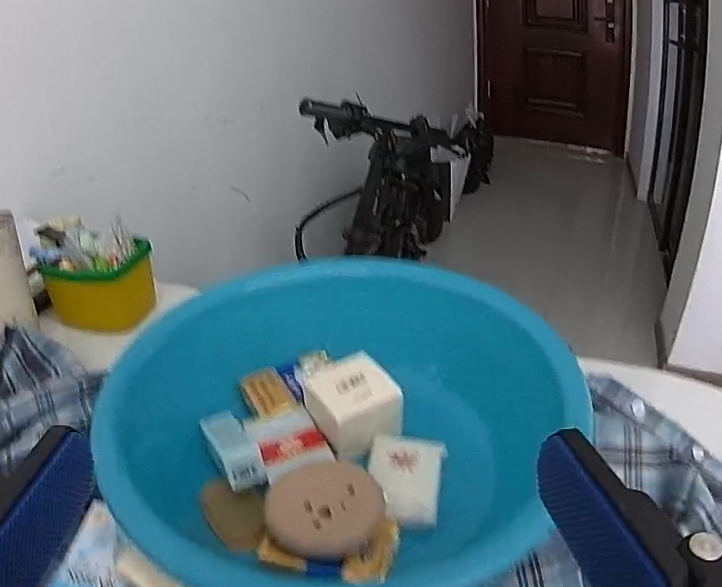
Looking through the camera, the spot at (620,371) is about 50.7 centimetres away.
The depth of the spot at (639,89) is 303.4 centimetres.
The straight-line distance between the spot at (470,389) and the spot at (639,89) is 346.2 centimetres.
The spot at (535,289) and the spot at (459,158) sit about 93.9 centimetres from each other.
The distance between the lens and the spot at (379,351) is 50.7 centimetres.
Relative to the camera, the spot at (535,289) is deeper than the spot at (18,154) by 137.7 centimetres.
